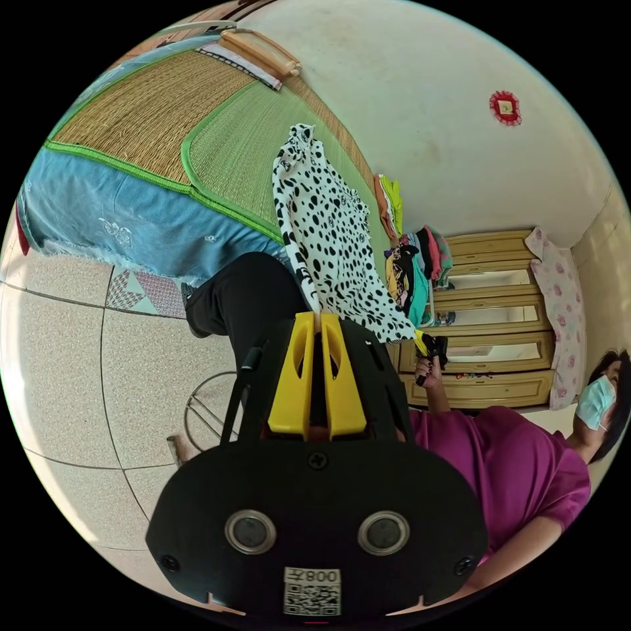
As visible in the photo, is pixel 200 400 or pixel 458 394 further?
pixel 458 394

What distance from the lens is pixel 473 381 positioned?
152.1 centimetres

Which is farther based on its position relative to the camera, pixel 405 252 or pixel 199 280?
pixel 405 252

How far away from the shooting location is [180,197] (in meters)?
0.229

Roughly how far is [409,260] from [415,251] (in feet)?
0.561

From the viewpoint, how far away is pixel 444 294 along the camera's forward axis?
1.908 metres

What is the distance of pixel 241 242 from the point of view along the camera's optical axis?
1.255 feet

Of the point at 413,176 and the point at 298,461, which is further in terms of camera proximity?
the point at 413,176

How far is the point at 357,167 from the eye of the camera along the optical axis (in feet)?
3.166

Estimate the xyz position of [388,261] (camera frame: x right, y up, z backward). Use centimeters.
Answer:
(50.7, 37.4, -119.7)

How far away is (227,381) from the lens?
0.928 meters

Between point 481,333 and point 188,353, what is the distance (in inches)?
104.28

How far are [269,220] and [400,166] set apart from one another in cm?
151.7

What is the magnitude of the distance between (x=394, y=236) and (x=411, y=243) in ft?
1.337

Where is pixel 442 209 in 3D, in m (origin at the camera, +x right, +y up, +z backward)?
(1.344, 1.148, -1.510)

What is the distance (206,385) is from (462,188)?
2.520 m

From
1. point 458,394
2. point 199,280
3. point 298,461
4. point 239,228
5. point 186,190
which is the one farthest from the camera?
point 458,394

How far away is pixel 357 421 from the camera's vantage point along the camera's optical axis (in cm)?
6.1

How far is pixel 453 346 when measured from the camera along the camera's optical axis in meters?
1.776

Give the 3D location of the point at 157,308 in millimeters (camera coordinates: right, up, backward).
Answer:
(-715, 37, -660)

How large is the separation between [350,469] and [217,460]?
4.2cm

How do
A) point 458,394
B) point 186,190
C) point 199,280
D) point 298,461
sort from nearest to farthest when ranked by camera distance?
point 298,461 < point 186,190 < point 199,280 < point 458,394

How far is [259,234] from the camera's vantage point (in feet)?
1.219
